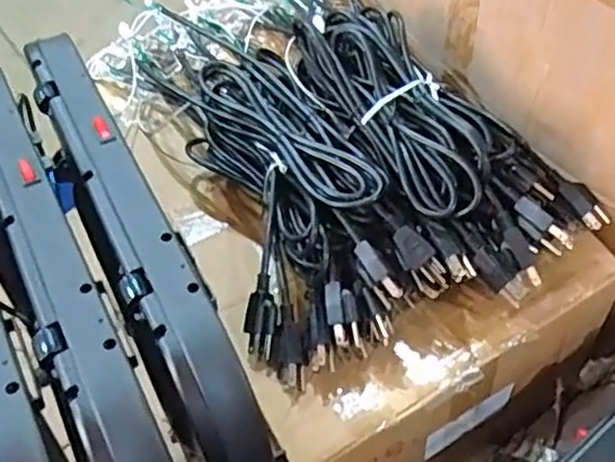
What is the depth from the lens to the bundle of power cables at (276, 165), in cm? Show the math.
Edges: (153, 6), (300, 385)
True size across the line of sight: about 37.7 cm
Apparent size = sqrt((300 - 153)^2 + (385 - 6)^2) = 407 px
Focal length: about 680 px
Distance = focal length * true size / apparent size = 680 * 37.7 / 407 = 63.0 cm
